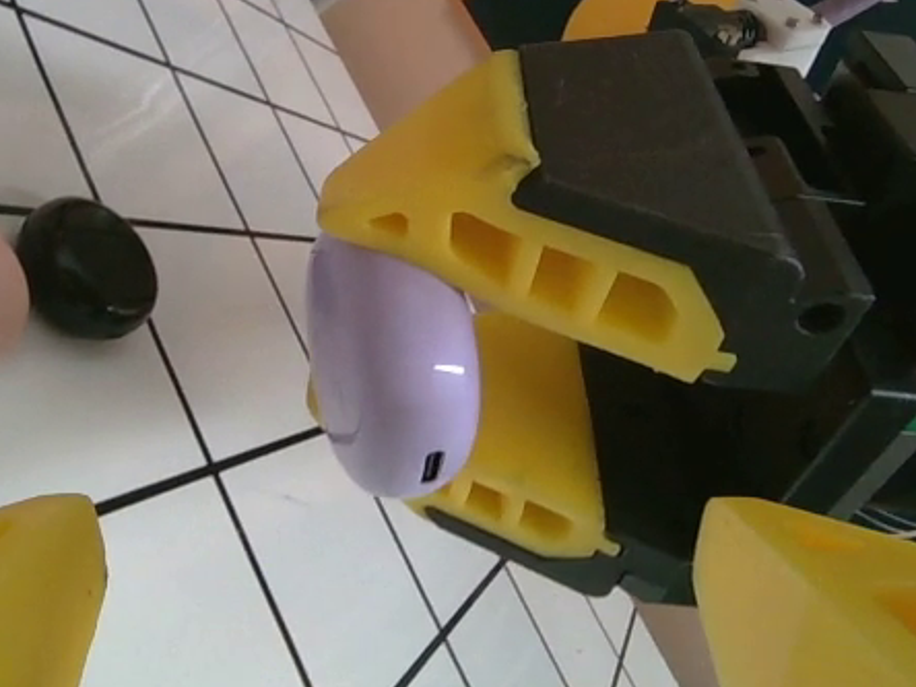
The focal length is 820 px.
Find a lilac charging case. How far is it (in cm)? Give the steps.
Location: (395, 351)
Edges: (390, 257), (401, 496)
Size in pixels = sqrt((401 - 390)^2 + (496 - 257)^2) = 239 px
True size ≈ 3.8 cm
Distance from the camera = focal length * true size / size in pixels = 820 * 3.8 / 239 = 13.0 cm
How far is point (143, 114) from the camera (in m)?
0.37
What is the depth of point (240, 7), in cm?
56.2
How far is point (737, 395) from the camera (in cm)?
14.9
